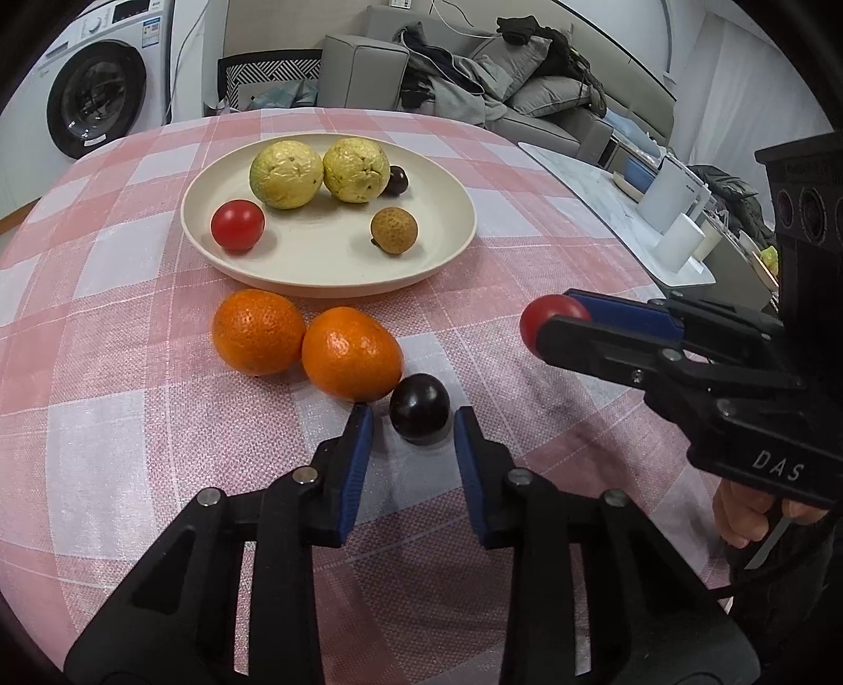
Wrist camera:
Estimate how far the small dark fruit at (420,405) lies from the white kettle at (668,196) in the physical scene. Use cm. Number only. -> 98.3
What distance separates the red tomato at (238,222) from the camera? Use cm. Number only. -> 15.0
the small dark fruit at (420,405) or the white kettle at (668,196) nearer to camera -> small dark fruit
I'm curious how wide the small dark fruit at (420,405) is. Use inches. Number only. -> 0.9
